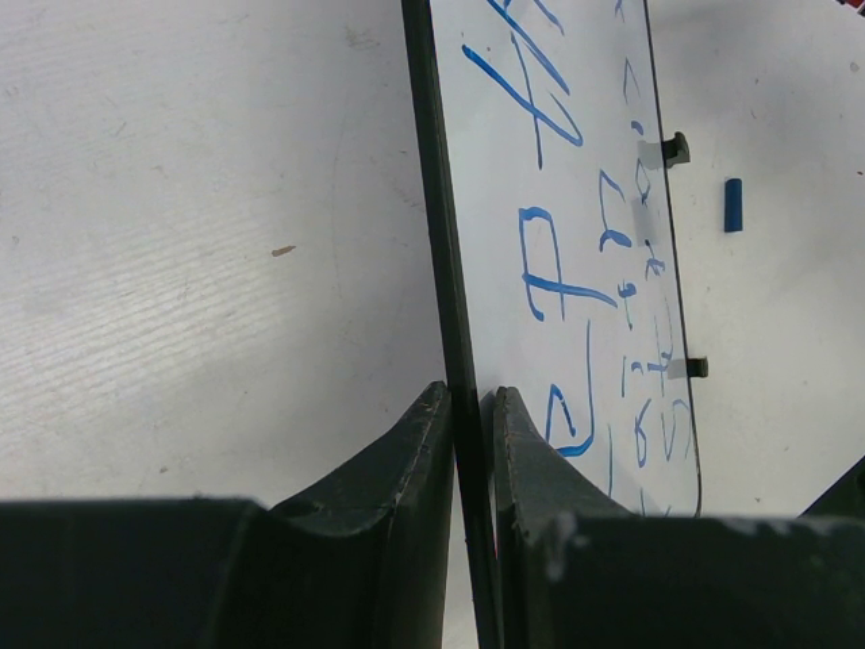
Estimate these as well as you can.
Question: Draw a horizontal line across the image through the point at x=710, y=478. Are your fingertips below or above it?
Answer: Above.

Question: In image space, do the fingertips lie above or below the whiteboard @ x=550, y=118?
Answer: Below.

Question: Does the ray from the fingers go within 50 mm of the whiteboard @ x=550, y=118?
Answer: Yes.

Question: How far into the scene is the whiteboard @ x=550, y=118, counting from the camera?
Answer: Roughly 205 mm.

